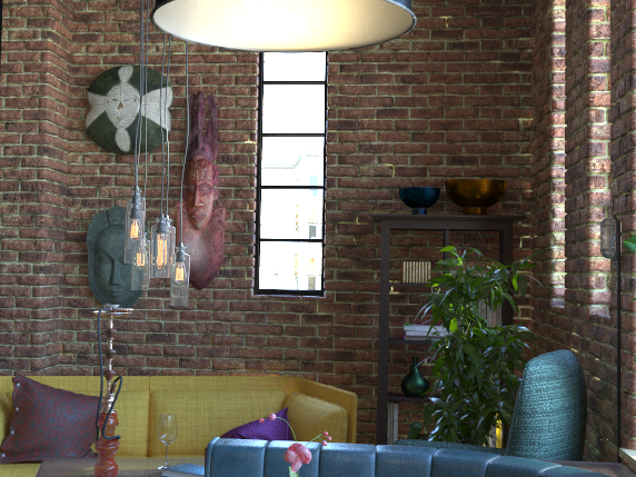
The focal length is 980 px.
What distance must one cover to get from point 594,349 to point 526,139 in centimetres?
203

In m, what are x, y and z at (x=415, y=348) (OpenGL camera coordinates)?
(0.54, -0.62, -5.54)

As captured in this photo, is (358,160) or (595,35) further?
(358,160)

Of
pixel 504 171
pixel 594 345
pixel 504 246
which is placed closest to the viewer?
pixel 594 345

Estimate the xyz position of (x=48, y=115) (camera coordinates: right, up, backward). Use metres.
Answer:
(-1.51, 0.69, -5.39)

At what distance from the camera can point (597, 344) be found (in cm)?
372

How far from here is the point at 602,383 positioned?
3640 millimetres

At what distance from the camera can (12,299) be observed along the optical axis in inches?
211

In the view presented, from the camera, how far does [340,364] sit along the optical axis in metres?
5.57

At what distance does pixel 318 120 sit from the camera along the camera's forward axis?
576 cm

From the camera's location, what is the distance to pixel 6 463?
15.7ft

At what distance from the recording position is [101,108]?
221 inches

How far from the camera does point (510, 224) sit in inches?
204

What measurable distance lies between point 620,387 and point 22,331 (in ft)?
10.9

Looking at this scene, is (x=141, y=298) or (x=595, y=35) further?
(x=141, y=298)

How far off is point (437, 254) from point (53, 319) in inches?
87.2

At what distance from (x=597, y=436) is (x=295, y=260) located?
95.5 inches

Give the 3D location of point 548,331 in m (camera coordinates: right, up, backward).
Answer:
(1.12, -0.45, -4.84)

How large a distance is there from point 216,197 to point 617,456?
9.63 feet

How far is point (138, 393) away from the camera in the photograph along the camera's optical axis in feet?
17.4

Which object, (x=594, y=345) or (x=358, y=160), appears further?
(x=358, y=160)

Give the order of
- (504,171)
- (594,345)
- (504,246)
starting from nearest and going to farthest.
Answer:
(594,345), (504,246), (504,171)

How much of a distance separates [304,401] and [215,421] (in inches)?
19.6
